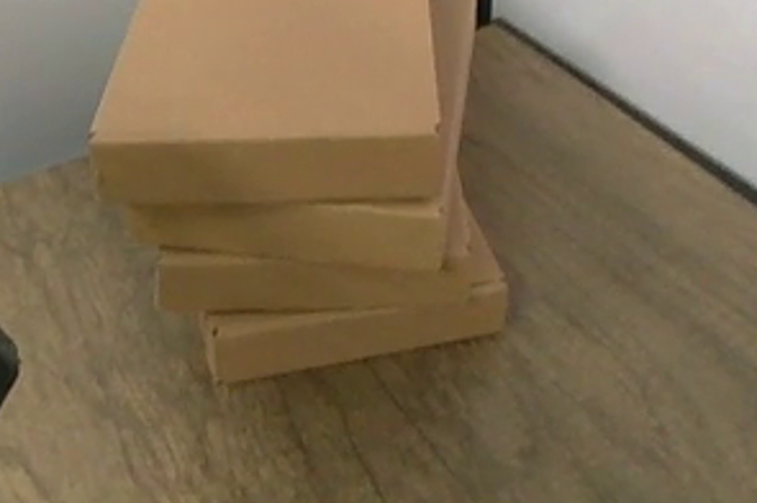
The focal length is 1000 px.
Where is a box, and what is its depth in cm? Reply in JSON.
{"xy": [247, 345], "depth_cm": 43.7}
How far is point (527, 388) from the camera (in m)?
0.439
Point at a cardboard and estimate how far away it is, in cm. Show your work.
Position in the image: (270, 80)
Edges: (117, 63), (433, 56)
Size in the image = sqrt((433 - 117)^2 + (63 - 56)^2) = 316 px
True size: about 13.0 cm
Distance from the camera = focal length * true size / size in the image = 1000 * 13.0 / 316 = 41.1 cm
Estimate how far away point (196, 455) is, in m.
0.423
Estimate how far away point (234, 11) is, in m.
0.445
